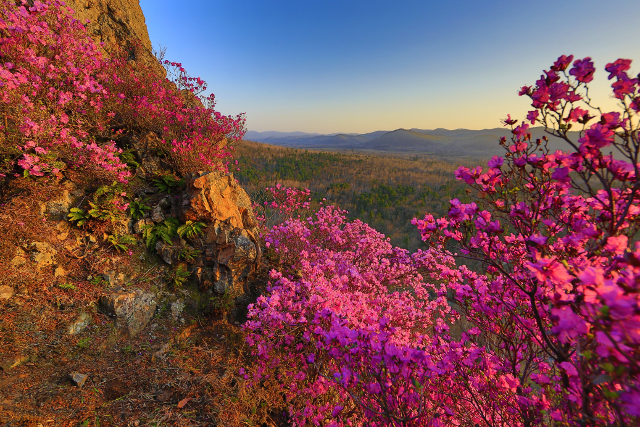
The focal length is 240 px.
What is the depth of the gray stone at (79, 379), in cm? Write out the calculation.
Endpoints: (68, 376), (87, 376)
Actual span ≈ 23.0 cm
Span in the image = 87 - 68 = 19 px
Depth = focal length · actual span / span in the image = 240 · 23.0 / 19 = 290.5 cm
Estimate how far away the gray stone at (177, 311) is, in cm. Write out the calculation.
Endpoints: (171, 301), (176, 320)
Actual span ≈ 33.3 cm
Span in the image = √((176 - 171)² + (320 - 301)²) = 20 px
Depth = focal length · actual span / span in the image = 240 · 33.3 / 20 = 399.6 cm
